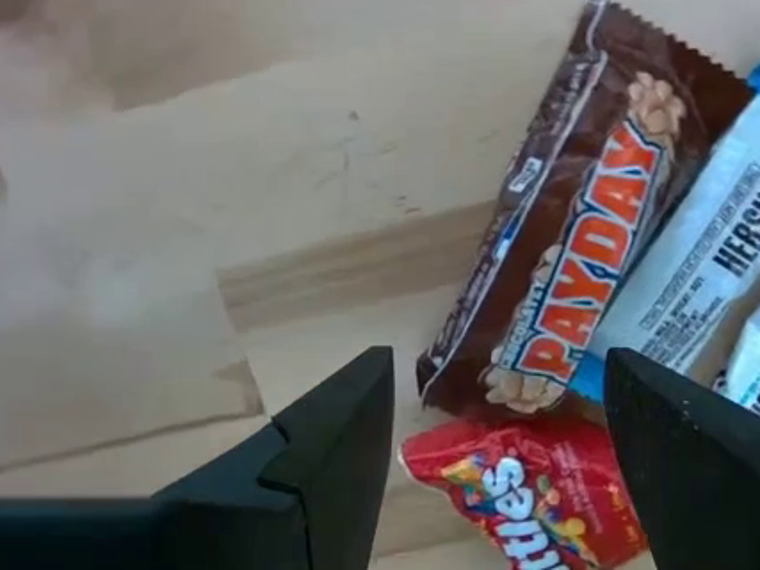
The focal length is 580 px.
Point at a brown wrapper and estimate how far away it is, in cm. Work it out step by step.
Pixel: (638, 107)
Edges: (449, 410), (676, 39)
Apparent size = √((676 - 449)² + (410 - 39)²) = 435 px
True size ≈ 9.7 cm
Distance = focal length × true size / apparent size = 580 × 9.7 / 435 = 12.9 cm
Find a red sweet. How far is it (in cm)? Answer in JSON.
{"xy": [527, 474], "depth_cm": 14.3}
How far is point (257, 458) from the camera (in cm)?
6.6
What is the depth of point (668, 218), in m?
0.132
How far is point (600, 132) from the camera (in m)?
0.120
